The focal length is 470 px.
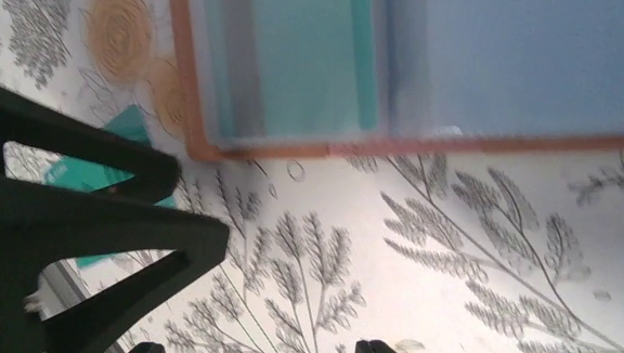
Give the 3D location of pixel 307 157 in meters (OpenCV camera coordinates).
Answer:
(-0.002, -0.006, 0.149)

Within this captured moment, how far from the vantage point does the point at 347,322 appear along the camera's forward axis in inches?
6.00

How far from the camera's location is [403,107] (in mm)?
122

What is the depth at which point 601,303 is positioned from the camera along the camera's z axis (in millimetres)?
117

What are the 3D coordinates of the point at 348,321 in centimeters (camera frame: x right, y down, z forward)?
(1.2, 4.7, 15.2)

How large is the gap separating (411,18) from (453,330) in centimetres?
8.6

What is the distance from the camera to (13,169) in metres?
0.239

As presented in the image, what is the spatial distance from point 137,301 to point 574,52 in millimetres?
126

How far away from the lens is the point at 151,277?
13.7cm

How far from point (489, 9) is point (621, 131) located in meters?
0.038

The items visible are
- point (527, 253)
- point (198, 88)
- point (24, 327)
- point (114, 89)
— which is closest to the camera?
point (24, 327)

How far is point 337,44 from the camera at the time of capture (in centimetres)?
12.6

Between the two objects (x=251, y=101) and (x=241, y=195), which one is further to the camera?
(x=241, y=195)

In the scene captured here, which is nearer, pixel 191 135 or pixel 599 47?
pixel 599 47

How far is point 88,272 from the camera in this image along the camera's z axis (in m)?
0.222

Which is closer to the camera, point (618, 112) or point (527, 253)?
point (618, 112)

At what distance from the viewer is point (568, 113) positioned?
0.349ft

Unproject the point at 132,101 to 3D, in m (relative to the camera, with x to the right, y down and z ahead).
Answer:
(-0.073, -0.031, 0.185)

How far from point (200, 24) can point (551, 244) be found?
0.383 ft

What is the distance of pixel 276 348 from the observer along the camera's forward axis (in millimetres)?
169

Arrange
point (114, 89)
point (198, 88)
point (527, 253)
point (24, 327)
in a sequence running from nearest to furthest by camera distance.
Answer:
point (24, 327)
point (527, 253)
point (198, 88)
point (114, 89)

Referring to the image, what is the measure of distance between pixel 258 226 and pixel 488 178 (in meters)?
0.077

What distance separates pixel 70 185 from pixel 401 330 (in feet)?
0.477
